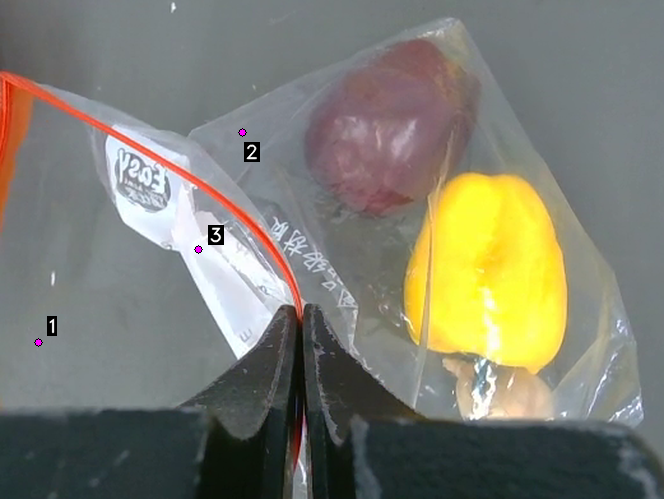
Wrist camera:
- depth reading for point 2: 30 centimeters
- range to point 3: 16 centimeters
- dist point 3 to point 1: 19 centimeters
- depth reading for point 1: 29 centimeters
